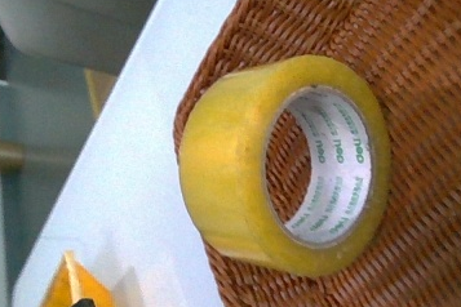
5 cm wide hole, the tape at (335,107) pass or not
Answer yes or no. No.
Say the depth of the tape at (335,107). The camera is 28.0 cm from the tape at (335,107).
